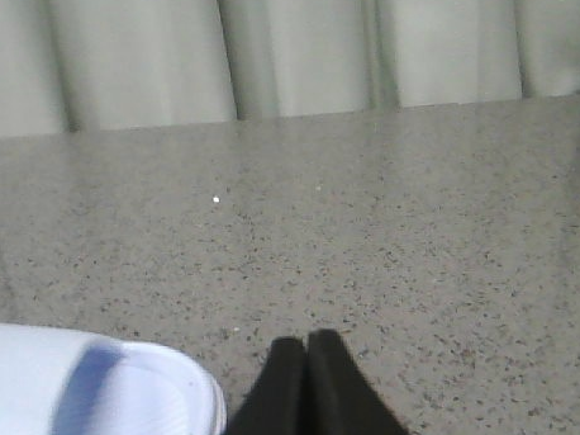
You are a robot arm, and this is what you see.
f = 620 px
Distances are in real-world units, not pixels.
**Question:** Next, the distance between the spot at pixel [52, 299] and the spot at pixel [427, 420]. Answer in a sentence.
**Answer:** From the spot at pixel [52, 299] to the spot at pixel [427, 420] it is 20.4 cm.

**Question:** What's the z-distance of the spot at pixel [427, 420] from the camera? Answer in a sentence.
**Answer:** From the lens, the spot at pixel [427, 420] is about 22.6 cm away.

**Question:** In this picture, how far from the camera is the spot at pixel [427, 197]? Answer in a sentence.
**Answer:** Measured from the camera, the spot at pixel [427, 197] is 41.0 cm away.

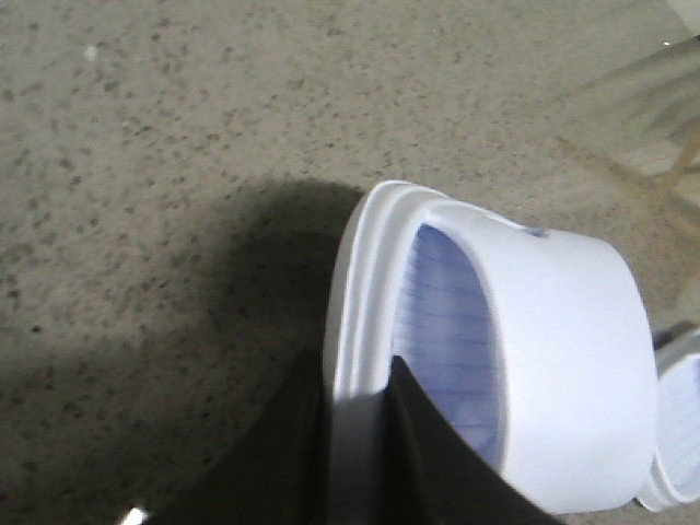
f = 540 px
**Question:** Next, the distance between the spot at pixel [678, 205] and the spot at pixel [383, 244]. Answer in a sentence.
**Answer:** From the spot at pixel [678, 205] to the spot at pixel [383, 244] it is 48.4 cm.

**Question:** What's the z-distance of the spot at pixel [308, 368] from the camera? Answer in a sentence.
**Answer:** From the lens, the spot at pixel [308, 368] is about 10.4 cm away.

**Question:** In this picture, how far from the camera is the spot at pixel [24, 373]? Answer in a sentence.
**Answer:** Measured from the camera, the spot at pixel [24, 373] is 11.6 cm away.

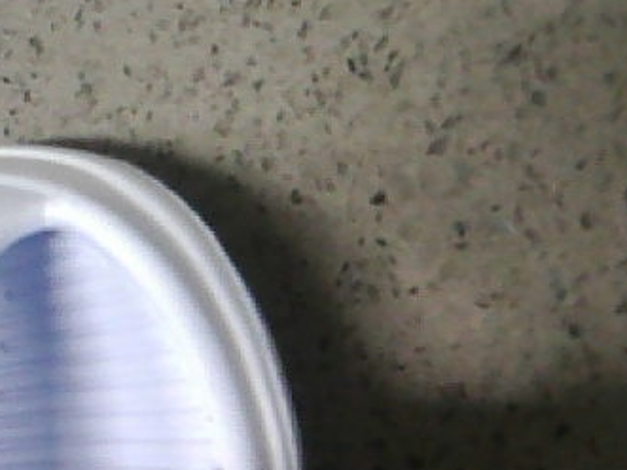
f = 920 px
**Question:** Next, the distance between the spot at pixel [88, 330] and the spot at pixel [266, 343]. Answer in a sentence.
**Answer:** From the spot at pixel [88, 330] to the spot at pixel [266, 343] it is 3.3 cm.

**Question:** What's the z-distance of the spot at pixel [177, 319] from the camera? Answer in a sentence.
**Answer:** From the lens, the spot at pixel [177, 319] is about 11.8 cm away.

**Question:** In this picture, how far from the camera is the spot at pixel [620, 353]? Answer in a sentence.
**Answer:** Measured from the camera, the spot at pixel [620, 353] is 12.9 cm away.

